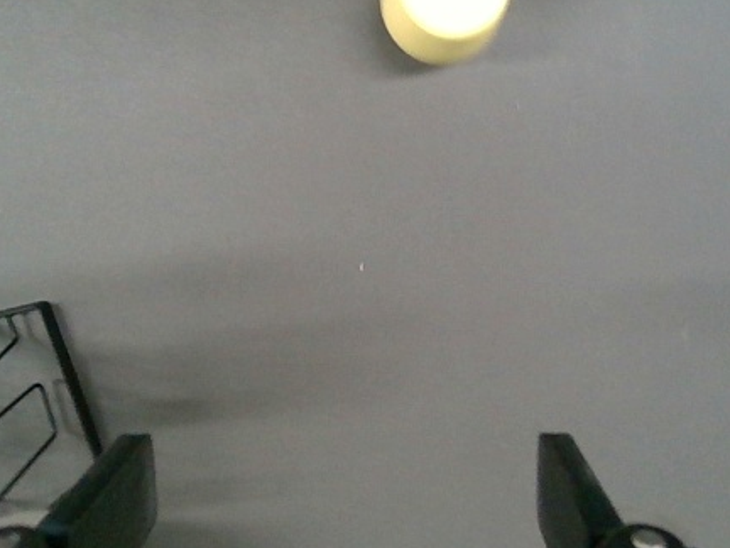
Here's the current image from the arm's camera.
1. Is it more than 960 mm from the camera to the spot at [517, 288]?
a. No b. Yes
a
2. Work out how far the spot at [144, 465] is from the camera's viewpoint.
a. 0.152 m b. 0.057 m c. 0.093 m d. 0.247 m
a
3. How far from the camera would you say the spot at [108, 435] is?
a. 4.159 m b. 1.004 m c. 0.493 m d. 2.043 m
c
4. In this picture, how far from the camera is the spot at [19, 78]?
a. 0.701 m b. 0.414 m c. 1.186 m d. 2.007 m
b
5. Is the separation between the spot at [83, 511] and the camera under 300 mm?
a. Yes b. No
a
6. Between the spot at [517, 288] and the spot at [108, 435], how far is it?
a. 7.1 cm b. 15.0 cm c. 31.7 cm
c
